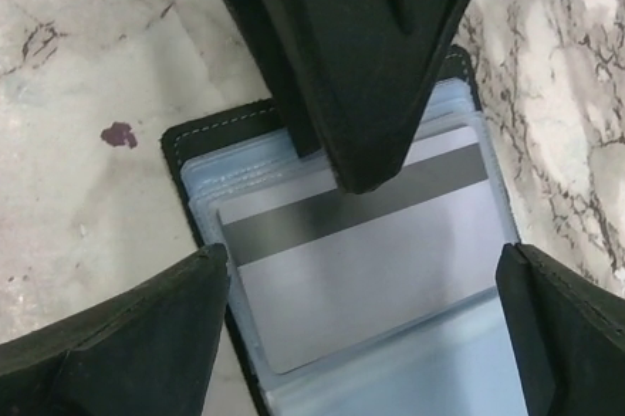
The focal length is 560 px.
**With the gripper heading straight on, would it pass within 2 inches of the grey credit card?**
Yes

**If the grey credit card at <338, 269> had to go to where the card holder at <367, 328> is, what would the move be in the camera's left/right, up/down and forward/back directions?**
Right by 0.3 inches, down by 0.8 inches, forward by 0.4 inches

